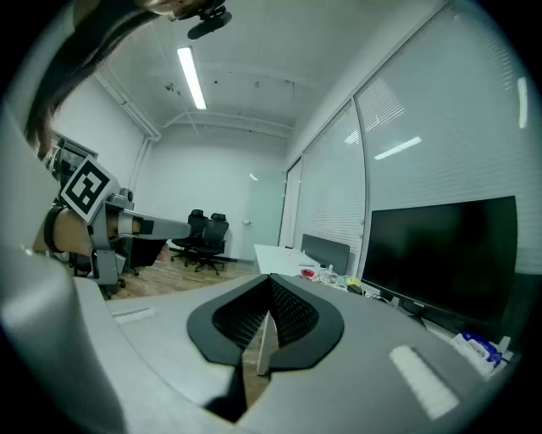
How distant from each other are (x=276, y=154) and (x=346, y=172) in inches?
96.70

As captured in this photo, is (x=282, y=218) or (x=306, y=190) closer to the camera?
(x=306, y=190)

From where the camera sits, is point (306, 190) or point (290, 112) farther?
point (290, 112)

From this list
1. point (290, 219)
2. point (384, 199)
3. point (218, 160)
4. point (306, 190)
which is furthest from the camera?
point (218, 160)

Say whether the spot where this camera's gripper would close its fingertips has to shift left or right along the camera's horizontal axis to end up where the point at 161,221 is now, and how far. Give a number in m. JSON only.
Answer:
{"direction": "left", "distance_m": 0.130}

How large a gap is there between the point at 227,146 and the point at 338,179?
2.866m

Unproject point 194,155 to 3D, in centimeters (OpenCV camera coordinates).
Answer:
(-194.1, -141.3, 276.0)

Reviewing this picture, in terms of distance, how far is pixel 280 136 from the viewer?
3069mm

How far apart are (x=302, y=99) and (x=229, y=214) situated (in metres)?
2.892

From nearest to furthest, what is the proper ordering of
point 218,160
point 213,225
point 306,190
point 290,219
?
point 306,190 < point 290,219 < point 213,225 < point 218,160

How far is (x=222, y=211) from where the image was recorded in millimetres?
2775

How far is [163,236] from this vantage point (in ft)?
0.426

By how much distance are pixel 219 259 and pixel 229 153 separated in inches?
100.90

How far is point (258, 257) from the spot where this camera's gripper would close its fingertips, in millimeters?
1134

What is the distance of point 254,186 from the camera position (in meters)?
2.926

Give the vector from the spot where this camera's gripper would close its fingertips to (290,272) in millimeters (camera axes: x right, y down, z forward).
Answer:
(138, 382, 751)

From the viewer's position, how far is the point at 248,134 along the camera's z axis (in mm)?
3042

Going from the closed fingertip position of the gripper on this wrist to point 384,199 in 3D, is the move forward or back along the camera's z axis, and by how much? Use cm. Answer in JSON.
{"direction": "forward", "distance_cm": 50.2}

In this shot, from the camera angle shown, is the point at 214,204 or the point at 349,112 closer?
the point at 349,112

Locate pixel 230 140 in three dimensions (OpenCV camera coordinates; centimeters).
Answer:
(-105.4, -184.4, 294.9)

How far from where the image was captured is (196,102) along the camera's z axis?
1.634 metres

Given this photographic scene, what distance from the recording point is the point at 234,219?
280.0 cm

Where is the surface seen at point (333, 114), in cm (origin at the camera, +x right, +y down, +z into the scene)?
(70.3, -110.8, 116.4)

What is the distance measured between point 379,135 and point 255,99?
104.69 inches

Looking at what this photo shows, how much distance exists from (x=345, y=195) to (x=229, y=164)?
2722mm

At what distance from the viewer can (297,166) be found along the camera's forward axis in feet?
7.759

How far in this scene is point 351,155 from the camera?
0.923 m
